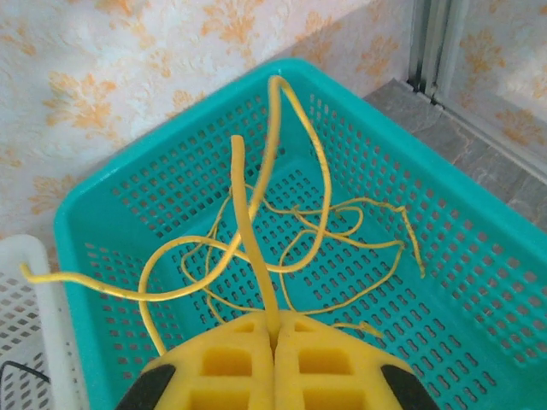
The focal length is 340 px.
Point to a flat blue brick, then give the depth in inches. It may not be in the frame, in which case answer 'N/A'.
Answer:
N/A
Give a pixel on the teal basket, and its distance along the optical axis in inches. It may not be in the frame, in which case answer 'N/A'.
Answer:
(x=410, y=155), 8.9 in
